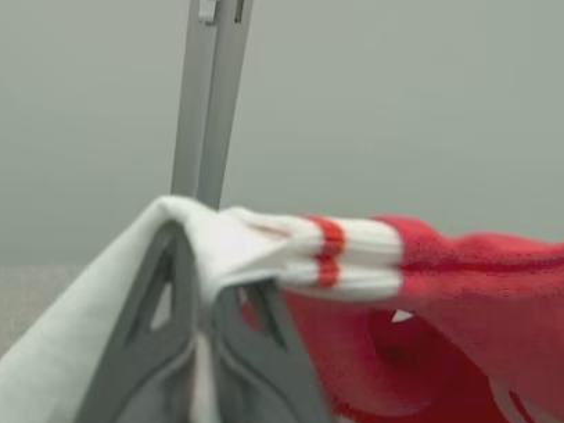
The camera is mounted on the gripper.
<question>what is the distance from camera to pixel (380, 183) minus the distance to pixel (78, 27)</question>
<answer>With pixel (78, 27) set to zero depth, pixel (380, 183) sits at 21.5 centimetres.</answer>
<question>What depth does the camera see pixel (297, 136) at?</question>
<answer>Pixel (297, 136) is at a depth of 74.7 centimetres.</answer>
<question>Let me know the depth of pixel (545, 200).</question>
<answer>Pixel (545, 200) has a depth from the camera of 92.3 centimetres.</answer>
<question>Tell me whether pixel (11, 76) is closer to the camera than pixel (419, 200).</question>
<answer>yep</answer>
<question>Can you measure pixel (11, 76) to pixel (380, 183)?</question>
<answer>The Euclidean distance from pixel (11, 76) to pixel (380, 183) measures 43.3 centimetres.</answer>
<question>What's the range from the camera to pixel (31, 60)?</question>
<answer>Pixel (31, 60) is at a depth of 59.4 centimetres.</answer>
